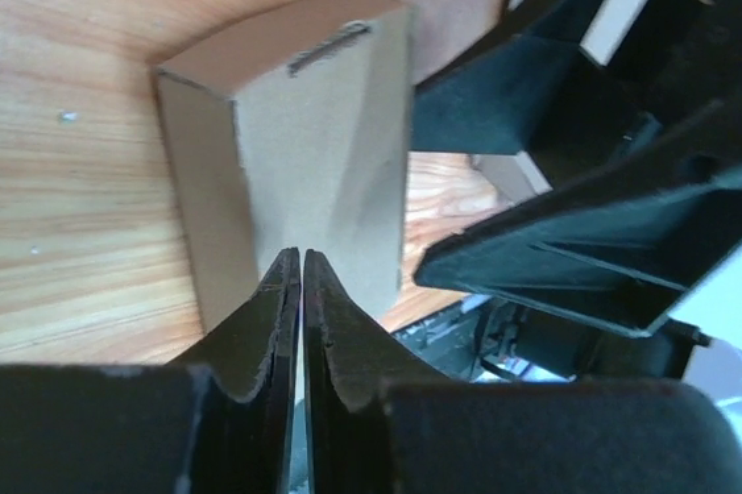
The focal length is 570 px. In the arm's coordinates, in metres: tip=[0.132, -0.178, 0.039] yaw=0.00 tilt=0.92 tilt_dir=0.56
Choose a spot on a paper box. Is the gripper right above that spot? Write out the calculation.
Paper box: at (303, 148)
Where the gripper would land: (266, 242)
Offset right in the image ≈ 0.015 m
Offset up in the image ≈ 0.024 m
Image right, in the arm's axes = (cos(yaw), sin(yaw)) = (cos(0.00), sin(0.00)) = (1.000, 0.000)
Image up, in the arm's axes = (-sin(yaw), cos(yaw)) = (0.000, 1.000)
Move = offset right * image right + offset up * image up = 0.015 * (1.000, 0.000) + 0.024 * (0.000, 1.000) = (0.015, 0.024) m
Goal = tip + move = (0.132, -0.178) + (0.015, 0.024) = (0.147, -0.154) m
Distance to move = sqrt(0.015^2 + 0.024^2) = 0.028 m
Lined up (within 0.02 m)? 0.028 >= 0.02, so no
